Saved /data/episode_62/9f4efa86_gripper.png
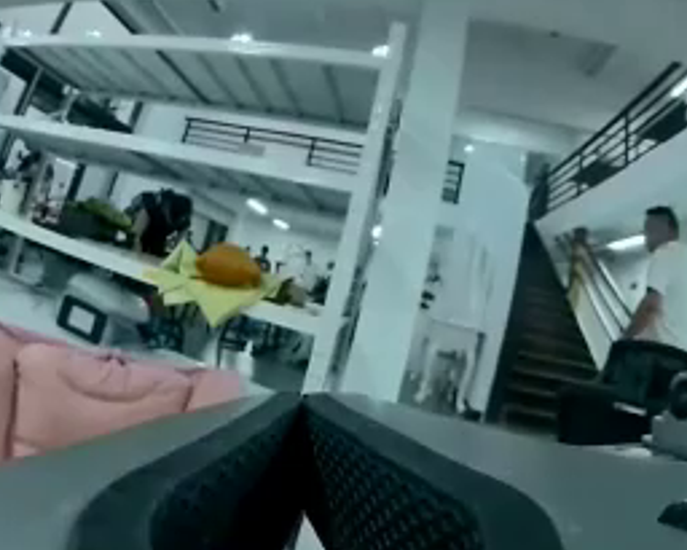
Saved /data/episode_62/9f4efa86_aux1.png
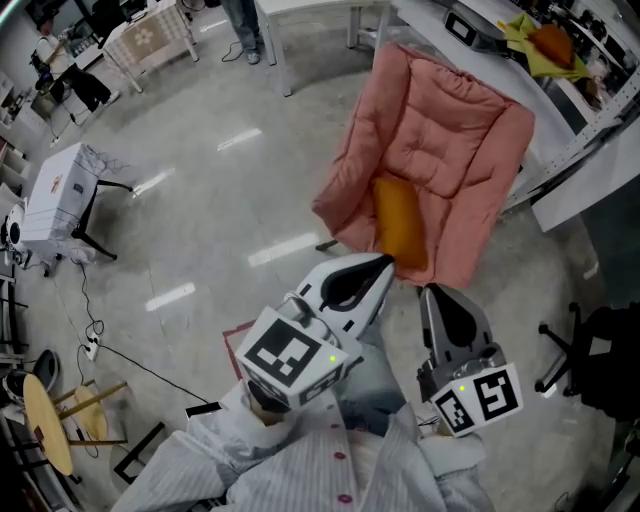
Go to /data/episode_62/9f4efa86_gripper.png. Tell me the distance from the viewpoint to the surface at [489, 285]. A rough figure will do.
Looks like 345 centimetres.
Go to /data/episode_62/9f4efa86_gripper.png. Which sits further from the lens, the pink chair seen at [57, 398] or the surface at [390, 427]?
The pink chair seen at [57, 398] lies farther out.
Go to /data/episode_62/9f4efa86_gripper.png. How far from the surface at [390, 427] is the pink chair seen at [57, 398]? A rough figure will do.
About 83 centimetres.
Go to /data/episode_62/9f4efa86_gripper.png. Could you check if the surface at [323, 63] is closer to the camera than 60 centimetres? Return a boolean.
False
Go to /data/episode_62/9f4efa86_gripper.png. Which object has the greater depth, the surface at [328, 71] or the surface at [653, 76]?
The surface at [653, 76].
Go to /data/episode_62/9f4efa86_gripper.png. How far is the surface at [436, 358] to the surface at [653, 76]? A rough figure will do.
I get 370 centimetres.
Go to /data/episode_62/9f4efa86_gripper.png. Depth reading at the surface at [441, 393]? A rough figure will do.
Looks like 364 centimetres.
